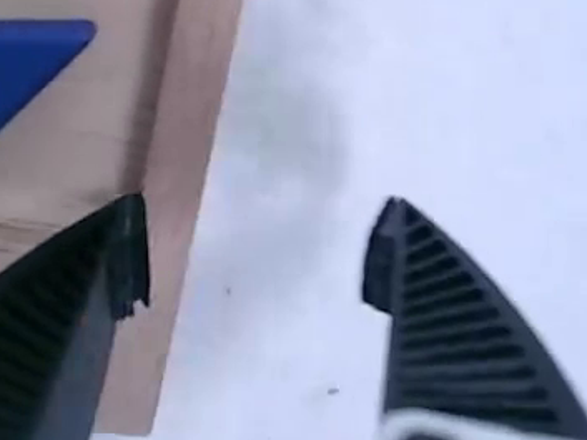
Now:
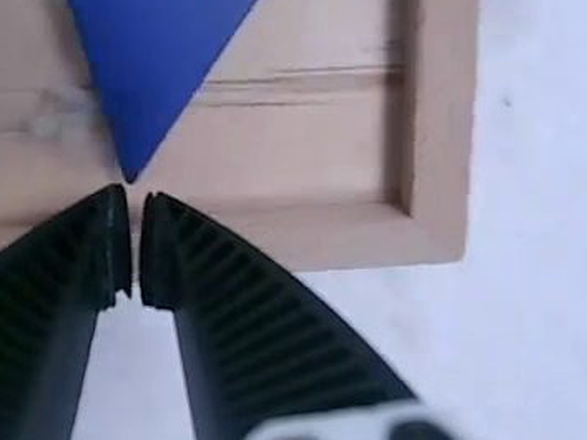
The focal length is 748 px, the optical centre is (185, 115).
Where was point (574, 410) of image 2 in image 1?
out of view
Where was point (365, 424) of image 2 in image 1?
on the gripper
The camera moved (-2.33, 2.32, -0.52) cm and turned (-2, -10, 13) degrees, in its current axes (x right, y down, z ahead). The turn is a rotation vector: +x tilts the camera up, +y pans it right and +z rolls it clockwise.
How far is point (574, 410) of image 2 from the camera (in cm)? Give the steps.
Same point in image 1: out of view, so can't triangulate
Depth: about 17.0 cm
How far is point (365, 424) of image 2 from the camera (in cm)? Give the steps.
Same point in image 1: it moves with the camera, so can't triangulate
Depth: about 7.7 cm
